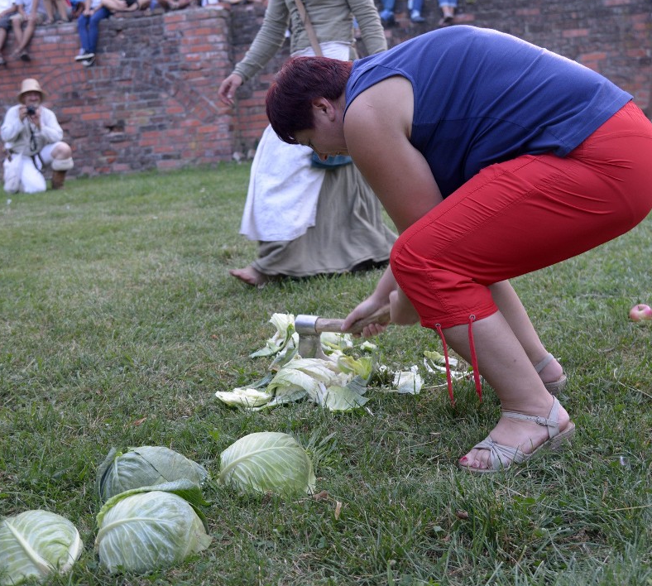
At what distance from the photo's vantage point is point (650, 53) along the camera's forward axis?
12.2 metres

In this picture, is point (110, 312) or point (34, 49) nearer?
point (110, 312)

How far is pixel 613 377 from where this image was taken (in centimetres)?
278

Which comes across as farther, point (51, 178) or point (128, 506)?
point (51, 178)

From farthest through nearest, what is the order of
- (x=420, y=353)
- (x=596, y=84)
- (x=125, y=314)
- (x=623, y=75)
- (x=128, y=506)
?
(x=623, y=75) → (x=125, y=314) → (x=420, y=353) → (x=596, y=84) → (x=128, y=506)

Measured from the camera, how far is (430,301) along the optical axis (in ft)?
7.34

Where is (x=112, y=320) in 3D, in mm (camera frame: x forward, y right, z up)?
(4093, -1192, -155)

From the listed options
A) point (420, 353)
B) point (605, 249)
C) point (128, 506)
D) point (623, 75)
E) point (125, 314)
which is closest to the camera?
point (128, 506)

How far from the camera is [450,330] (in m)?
2.25

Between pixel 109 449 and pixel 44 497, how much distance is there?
0.33 m

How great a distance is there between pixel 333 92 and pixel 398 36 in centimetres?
1099

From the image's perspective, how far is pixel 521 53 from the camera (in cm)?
226

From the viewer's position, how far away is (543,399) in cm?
231

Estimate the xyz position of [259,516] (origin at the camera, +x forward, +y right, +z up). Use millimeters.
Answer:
(2020, -183, -612)

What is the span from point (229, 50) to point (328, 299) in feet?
30.7

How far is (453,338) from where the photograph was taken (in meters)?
2.26

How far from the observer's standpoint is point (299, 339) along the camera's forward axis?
3141 millimetres

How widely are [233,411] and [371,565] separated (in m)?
1.13

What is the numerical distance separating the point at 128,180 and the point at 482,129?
10104 mm

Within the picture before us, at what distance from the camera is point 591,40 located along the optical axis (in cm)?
1229

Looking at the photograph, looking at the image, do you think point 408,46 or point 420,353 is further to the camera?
point 420,353

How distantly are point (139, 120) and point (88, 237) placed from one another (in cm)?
649

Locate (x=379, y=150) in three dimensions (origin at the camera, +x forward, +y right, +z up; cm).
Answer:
(220, 16, 42)
